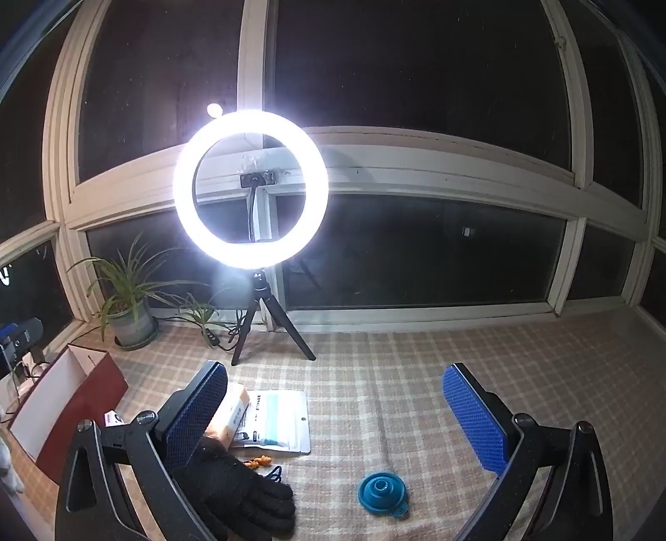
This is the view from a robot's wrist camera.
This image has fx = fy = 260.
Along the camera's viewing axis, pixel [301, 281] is 630 millimetres out.
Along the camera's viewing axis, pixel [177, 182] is 336 millimetres out.
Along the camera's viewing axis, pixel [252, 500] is 234 millimetres out.
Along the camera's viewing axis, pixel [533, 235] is 558 millimetres out.
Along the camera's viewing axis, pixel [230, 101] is 397 millimetres out.
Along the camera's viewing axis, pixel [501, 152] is 456 millimetres out.
